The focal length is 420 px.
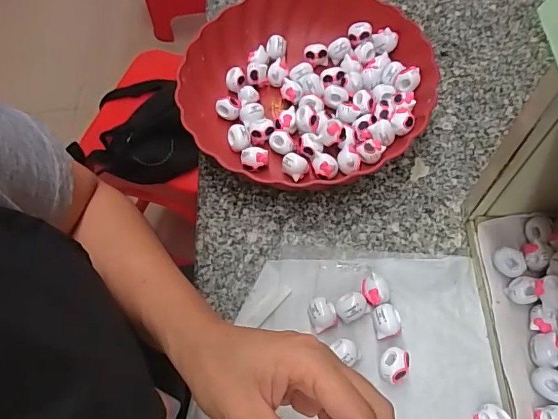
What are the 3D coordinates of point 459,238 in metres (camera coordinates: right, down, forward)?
(0.162, 0.026, 0.370)

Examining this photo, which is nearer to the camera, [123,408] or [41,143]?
[123,408]

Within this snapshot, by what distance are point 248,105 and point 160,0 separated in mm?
1463

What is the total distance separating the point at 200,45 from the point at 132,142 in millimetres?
317

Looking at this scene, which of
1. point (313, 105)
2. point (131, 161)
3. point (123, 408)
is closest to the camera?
point (123, 408)

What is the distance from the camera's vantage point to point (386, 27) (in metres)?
0.44

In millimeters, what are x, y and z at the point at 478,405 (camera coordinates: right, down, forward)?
(151, 148, 301)

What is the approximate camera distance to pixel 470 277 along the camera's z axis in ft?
1.14

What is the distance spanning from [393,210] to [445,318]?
0.357 feet

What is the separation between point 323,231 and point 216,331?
192 millimetres

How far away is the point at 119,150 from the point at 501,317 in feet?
2.06

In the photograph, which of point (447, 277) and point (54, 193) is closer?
point (54, 193)

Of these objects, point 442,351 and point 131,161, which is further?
point 131,161

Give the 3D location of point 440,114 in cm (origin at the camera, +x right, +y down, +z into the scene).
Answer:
(16.8, -9.8, 43.9)

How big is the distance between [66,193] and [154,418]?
0.523 feet

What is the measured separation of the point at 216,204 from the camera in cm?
41.2

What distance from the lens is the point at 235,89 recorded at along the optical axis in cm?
46.5

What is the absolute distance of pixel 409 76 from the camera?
42.0cm

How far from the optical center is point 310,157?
16.08 inches

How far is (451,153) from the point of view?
1.360 ft

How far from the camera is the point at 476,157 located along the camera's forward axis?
410 mm

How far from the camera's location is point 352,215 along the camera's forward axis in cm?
39.2

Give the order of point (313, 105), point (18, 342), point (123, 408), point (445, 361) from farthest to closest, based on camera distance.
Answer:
point (313, 105), point (445, 361), point (123, 408), point (18, 342)
